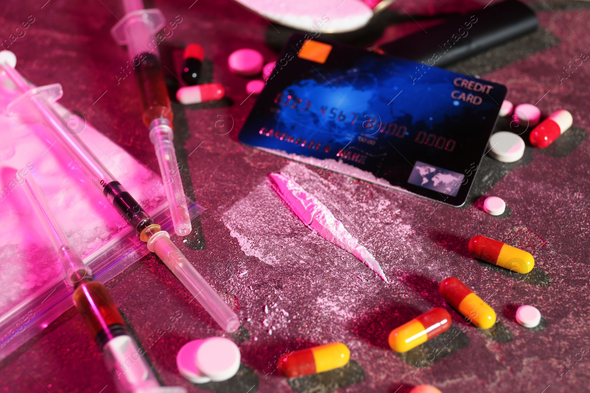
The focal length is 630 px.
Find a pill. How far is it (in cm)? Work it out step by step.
Position in the image: (314, 360)
Edges: (277, 368), (350, 351)
Apparent size = √((350 - 277)² + (368 - 351)²) = 75 px
True size ≈ 2.0 cm
Depth = focal length · true size / apparent size = 630 · 2.0 / 75 = 16.8 cm
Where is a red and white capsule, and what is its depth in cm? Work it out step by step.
Position in the image: (200, 93)
Edges: (176, 97), (225, 89)
Apparent size = √((225 - 176)² + (97 - 89)²) = 50 px
True size ≈ 1.9 cm
Depth = focal length · true size / apparent size = 630 · 1.9 / 50 = 23.9 cm
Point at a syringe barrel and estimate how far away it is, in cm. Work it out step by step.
Position in the image: (92, 166)
Edges: (32, 95), (144, 227)
Apparent size = √((144 - 32)² + (227 - 95)²) = 173 px
True size ≈ 5.8 cm
Depth = focal length · true size / apparent size = 630 · 5.8 / 173 = 21.1 cm
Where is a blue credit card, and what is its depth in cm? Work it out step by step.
Position in the image: (375, 119)
Edges: (259, 95), (486, 140)
Apparent size = √((486 - 259)² + (140 - 95)²) = 231 px
True size ≈ 8.2 cm
Depth = focal length · true size / apparent size = 630 · 8.2 / 231 = 22.4 cm
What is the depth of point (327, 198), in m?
0.214
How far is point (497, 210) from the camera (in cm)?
20.8
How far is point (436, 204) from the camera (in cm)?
21.2
